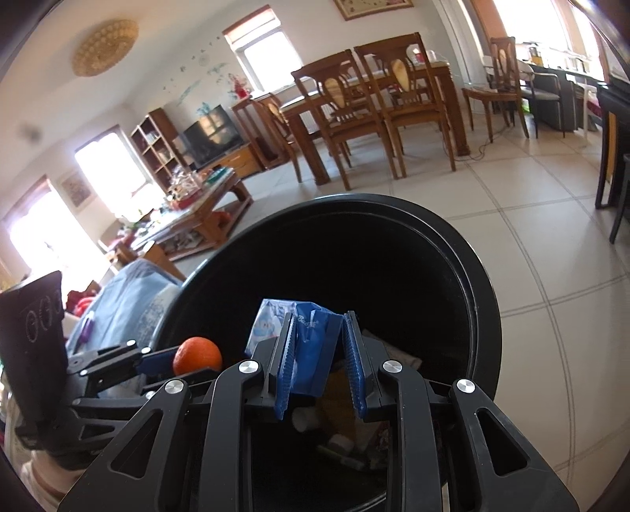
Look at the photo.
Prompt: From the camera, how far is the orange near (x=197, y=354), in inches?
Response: 6.1 inches

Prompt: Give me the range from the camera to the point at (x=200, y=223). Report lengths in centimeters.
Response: 186.9 centimeters

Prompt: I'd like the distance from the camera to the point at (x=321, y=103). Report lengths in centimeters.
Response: 142.5 centimeters

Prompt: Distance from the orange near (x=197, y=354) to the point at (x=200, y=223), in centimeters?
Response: 197.5 centimeters

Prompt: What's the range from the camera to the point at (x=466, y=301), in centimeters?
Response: 12.1 centimeters

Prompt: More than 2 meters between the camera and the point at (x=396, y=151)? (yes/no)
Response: no

